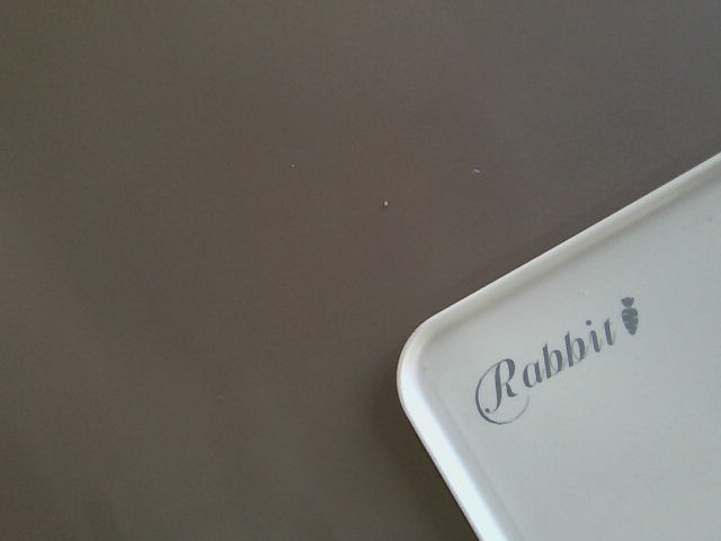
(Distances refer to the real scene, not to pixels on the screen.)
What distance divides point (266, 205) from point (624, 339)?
18.7cm

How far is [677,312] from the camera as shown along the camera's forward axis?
0.24m

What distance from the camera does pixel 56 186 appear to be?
11.65 inches

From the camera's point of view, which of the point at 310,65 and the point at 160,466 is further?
the point at 160,466

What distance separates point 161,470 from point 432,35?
271 mm

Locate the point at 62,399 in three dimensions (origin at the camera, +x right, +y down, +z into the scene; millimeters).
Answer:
(-172, 75, 299)

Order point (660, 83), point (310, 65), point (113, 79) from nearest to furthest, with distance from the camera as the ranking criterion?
point (660, 83)
point (310, 65)
point (113, 79)

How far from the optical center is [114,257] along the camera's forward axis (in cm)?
29.1

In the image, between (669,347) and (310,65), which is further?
(310,65)

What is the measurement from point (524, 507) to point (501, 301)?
10.1 cm

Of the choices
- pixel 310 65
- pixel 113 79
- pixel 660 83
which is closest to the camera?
pixel 660 83

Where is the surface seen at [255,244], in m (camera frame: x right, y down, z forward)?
(-0.056, -0.013, 0.276)

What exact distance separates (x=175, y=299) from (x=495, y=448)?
7.24 inches

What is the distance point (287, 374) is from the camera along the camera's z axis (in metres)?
0.27

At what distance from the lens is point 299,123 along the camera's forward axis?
0.883 ft

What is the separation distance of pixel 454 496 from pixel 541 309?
0.10 m

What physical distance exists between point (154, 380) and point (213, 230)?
0.09 metres

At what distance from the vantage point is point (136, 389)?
290mm

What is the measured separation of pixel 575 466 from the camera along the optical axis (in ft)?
0.81

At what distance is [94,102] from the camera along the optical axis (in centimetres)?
29.0

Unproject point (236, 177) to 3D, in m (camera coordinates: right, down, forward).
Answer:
(-0.067, -0.048, 0.276)

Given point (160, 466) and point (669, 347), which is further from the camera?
point (160, 466)

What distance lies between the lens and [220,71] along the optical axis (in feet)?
0.91
